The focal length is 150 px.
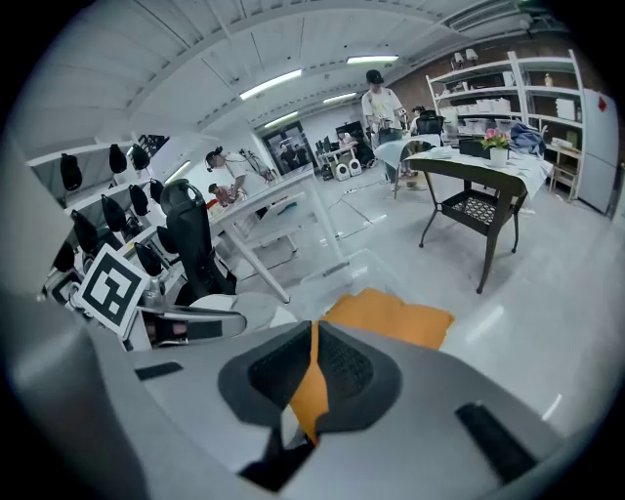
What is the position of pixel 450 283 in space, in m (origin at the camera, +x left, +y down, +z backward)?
(-0.827, 0.203, -0.713)

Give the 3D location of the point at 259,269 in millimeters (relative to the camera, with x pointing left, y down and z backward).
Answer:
(375, 120, -927)

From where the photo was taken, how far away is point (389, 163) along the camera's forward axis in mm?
1363

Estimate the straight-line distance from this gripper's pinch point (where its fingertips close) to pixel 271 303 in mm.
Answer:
734

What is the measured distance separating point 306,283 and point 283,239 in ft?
4.522

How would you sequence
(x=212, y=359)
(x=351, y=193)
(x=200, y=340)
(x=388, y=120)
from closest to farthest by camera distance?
(x=212, y=359) < (x=200, y=340) < (x=388, y=120) < (x=351, y=193)

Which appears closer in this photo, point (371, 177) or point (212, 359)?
point (212, 359)

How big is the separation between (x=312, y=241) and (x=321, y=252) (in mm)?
284

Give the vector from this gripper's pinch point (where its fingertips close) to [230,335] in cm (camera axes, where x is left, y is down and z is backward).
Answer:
(9.5, 4.9, -4.2)

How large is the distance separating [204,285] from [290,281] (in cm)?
73.6

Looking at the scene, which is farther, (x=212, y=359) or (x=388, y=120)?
(x=388, y=120)

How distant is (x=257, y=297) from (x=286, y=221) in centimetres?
46.9

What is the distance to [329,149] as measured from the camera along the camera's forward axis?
150.72 inches

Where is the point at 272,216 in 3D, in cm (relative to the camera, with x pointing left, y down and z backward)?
(31.7, -25.1, -103.6)

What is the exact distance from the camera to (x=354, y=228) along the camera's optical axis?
1643 millimetres

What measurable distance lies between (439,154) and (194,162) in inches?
225.33

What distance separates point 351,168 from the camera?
3.542m

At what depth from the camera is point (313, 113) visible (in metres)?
4.227

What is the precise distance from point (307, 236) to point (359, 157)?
3.339 metres

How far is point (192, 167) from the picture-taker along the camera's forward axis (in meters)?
3.451

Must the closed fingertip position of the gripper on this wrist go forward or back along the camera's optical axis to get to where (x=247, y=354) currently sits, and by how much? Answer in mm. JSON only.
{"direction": "back", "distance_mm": 49}

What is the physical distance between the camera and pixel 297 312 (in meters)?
1.022

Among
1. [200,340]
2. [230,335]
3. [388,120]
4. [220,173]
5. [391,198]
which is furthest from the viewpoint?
[220,173]

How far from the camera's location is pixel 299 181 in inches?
24.27

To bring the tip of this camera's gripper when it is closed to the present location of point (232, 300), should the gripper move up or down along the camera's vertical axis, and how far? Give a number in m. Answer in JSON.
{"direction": "down", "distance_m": 0.226}

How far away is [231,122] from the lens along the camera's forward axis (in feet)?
10.896
